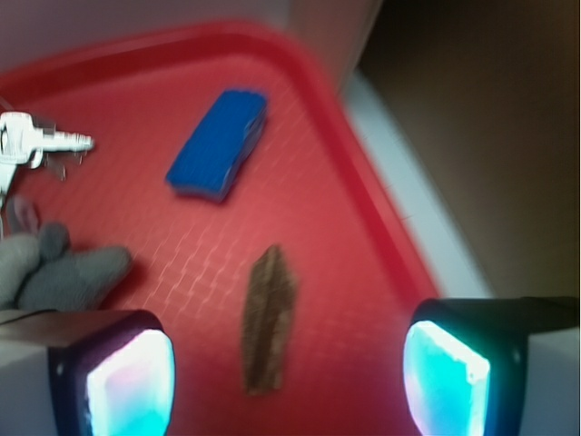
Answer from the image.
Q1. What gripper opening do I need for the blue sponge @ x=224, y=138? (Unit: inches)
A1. approximately 1.2 inches

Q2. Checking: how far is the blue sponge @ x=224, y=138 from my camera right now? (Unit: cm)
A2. approximately 16.2 centimeters

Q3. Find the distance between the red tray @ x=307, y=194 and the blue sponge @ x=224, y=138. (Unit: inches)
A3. approximately 2.2 inches

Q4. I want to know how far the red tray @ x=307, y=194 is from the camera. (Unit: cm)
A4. approximately 17.6 centimeters

